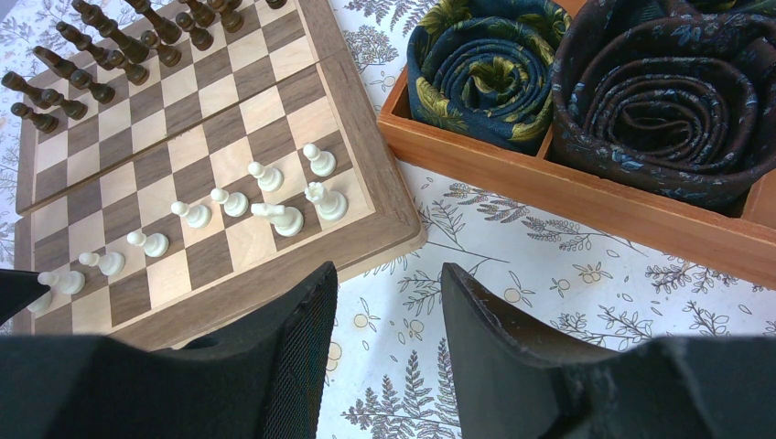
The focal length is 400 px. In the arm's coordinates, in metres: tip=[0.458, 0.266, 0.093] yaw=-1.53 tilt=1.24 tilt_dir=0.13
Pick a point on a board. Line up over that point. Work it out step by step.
Board: at (230, 264)
Going straight down, the gripper lands at: (430, 306)
Error right in the picture ≈ -0.118 m
Error up in the picture ≈ 0.026 m
Picture right, in the arm's axes = (cos(yaw), sin(yaw)) = (cos(-1.53), sin(-1.53)) = (0.041, -0.999)
Picture up, in the arm's axes = (-sin(yaw), cos(yaw)) = (0.999, 0.041)
Move = error right · picture right + error up · picture up = -0.118 · (0.041, -0.999) + 0.026 · (0.999, 0.041) = (0.021, 0.119) m
Goal = tip + move = (0.458, 0.266) + (0.021, 0.119) = (0.479, 0.385) m
Distance to move = √(0.021² + 0.119²) = 0.121 m
Lined up before moving (within 0.02 m)? 0.121 ≥ 0.02, so no
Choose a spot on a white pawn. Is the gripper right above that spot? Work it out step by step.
White pawn: at (321, 157)
Going straight down, the gripper lands at: (430, 306)
Error right in the picture ≈ -0.057 m
Error up in the picture ≈ 0.085 m
Picture right, in the arm's axes = (cos(yaw), sin(yaw)) = (cos(-1.53), sin(-1.53)) = (0.041, -0.999)
Picture up, in the arm's axes = (-sin(yaw), cos(yaw)) = (0.999, 0.041)
Move = error right · picture right + error up · picture up = -0.057 · (0.041, -0.999) + 0.085 · (0.999, 0.041) = (0.083, 0.060) m
Goal = tip + move = (0.458, 0.266) + (0.083, 0.060) = (0.541, 0.326) m
Distance to move = √(0.083² + 0.060²) = 0.102 m
Lined up (within 0.02 m)? 0.102 ≥ 0.02, so no
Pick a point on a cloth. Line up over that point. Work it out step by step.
Cloth: at (483, 41)
Going straight down, the gripper lands at: (430, 306)
Error right in the picture ≈ 0.045 m
Error up in the picture ≈ 0.139 m
Picture right, in the arm's axes = (cos(yaw), sin(yaw)) = (cos(-1.53), sin(-1.53)) = (0.041, -0.999)
Picture up, in the arm's axes = (-sin(yaw), cos(yaw)) = (0.999, 0.041)
Move = error right · picture right + error up · picture up = 0.045 · (0.041, -0.999) + 0.139 · (0.999, 0.041) = (0.141, -0.039) m
Goal = tip + move = (0.458, 0.266) + (0.141, -0.039) = (0.599, 0.227) m
Distance to move = √(0.141² + (-0.039)²) = 0.146 m
Lined up before moving (within 0.02 m)? 0.146 ≥ 0.02, so no
